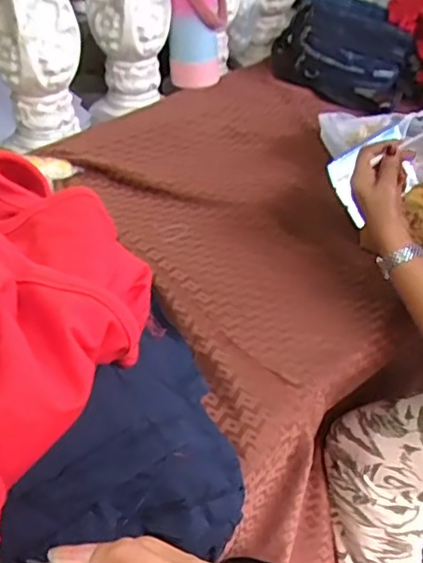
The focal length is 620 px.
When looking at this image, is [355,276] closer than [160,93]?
Yes

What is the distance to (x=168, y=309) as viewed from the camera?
2.382 ft

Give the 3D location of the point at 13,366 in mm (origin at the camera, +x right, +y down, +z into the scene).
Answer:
(-95, 41, 297)

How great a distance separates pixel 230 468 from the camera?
475 millimetres

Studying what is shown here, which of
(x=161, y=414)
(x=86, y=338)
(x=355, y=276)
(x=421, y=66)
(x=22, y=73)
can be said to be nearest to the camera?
(x=86, y=338)

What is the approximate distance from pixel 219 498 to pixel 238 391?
8.13 inches

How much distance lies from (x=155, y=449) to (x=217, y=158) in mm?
742

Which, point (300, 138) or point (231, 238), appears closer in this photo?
point (231, 238)

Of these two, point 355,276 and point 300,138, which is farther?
point 300,138

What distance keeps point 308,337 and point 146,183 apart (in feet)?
1.207

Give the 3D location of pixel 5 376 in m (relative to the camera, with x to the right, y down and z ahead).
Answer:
(-0.097, 0.045, 0.293)

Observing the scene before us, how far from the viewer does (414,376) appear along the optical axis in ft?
3.234

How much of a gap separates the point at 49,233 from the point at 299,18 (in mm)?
1036

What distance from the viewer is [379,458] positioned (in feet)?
2.609

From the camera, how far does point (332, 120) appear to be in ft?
3.505

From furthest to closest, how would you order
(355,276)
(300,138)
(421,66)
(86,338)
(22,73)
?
(421,66) → (300,138) → (22,73) → (355,276) → (86,338)

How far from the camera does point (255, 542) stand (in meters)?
0.710

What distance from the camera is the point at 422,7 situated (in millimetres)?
1182

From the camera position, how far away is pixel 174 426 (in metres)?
0.419

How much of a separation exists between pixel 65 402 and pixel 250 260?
0.565m

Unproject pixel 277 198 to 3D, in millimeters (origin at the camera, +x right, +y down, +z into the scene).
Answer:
(102, -126, 970)

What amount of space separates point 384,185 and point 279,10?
2.636 feet

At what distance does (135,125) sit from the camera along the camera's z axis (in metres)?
1.108
